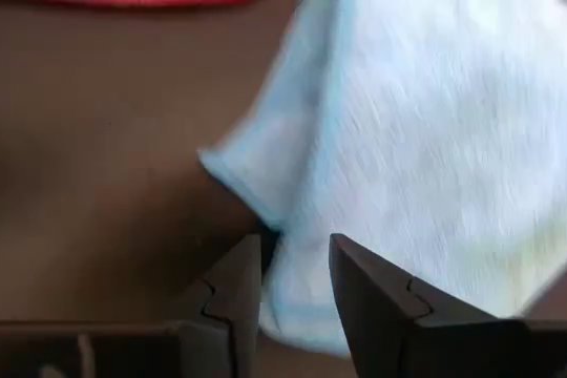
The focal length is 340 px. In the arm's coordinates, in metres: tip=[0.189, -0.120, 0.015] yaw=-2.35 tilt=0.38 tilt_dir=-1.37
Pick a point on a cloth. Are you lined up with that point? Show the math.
Cloth: at (411, 145)
Where the gripper would land: (280, 240)
Error right in the picture ≈ 0.056 m
Error up in the picture ≈ 0.037 m
Picture right, in the arm's axes = (cos(yaw), sin(yaw)) = (cos(-2.35), sin(-2.35)) = (-0.703, -0.711)
Picture up, in the arm's axes = (-sin(yaw), cos(yaw)) = (0.711, -0.703)
Move = error right × picture right + error up × picture up = 0.056 × (-0.703, -0.711) + 0.037 × (0.711, -0.703) = (-0.013, -0.066) m
Goal = tip + move = (0.189, -0.120) + (-0.013, -0.066) = (0.176, -0.186) m
Distance to move = √((-0.013)² + (-0.066)²) = 0.067 m
Lined up (within 0.02 m)? 0.067 ≥ 0.02, so no
